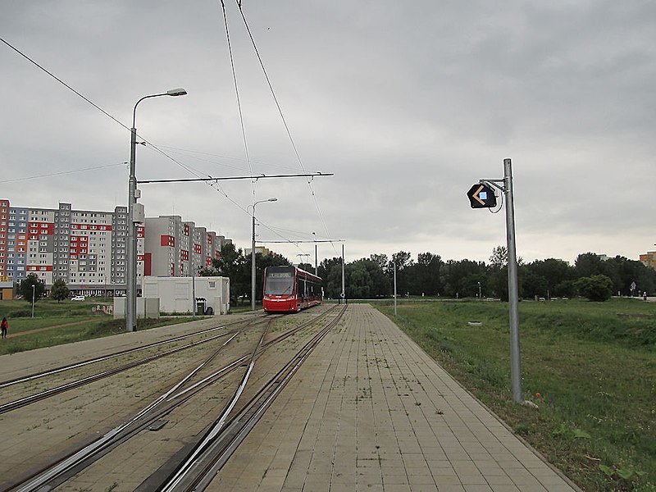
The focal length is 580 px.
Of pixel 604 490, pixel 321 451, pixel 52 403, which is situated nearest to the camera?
pixel 604 490

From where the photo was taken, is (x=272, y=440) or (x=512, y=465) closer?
(x=512, y=465)

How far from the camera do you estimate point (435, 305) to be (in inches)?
2923

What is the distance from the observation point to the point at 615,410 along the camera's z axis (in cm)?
1291

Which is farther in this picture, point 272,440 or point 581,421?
point 581,421

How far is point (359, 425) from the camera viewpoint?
7.28m

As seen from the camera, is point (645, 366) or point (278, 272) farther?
point (278, 272)

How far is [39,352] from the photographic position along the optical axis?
17.0 metres

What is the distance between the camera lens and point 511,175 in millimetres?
9055

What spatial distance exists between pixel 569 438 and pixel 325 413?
10.3ft

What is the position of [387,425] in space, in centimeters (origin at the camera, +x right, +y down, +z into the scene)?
(75, 226, 729)

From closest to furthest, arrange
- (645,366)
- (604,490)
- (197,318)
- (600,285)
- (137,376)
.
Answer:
(604,490) < (137,376) < (645,366) < (197,318) < (600,285)

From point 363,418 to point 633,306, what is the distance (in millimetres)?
53828

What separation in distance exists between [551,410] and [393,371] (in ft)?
12.3

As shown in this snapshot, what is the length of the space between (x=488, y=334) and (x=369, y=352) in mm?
17401

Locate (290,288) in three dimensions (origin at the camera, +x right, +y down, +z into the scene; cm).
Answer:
(-252, 285, 3897)

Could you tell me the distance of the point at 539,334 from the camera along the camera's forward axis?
33.6 metres

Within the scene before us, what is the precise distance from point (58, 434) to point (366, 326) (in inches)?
886

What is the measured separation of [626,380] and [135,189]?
19030mm

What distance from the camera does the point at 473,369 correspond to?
1329 centimetres

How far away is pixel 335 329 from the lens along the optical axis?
86.7 feet

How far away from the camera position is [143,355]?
1541 centimetres

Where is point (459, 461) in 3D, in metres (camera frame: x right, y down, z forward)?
(1.28, 2.10, 5.63)
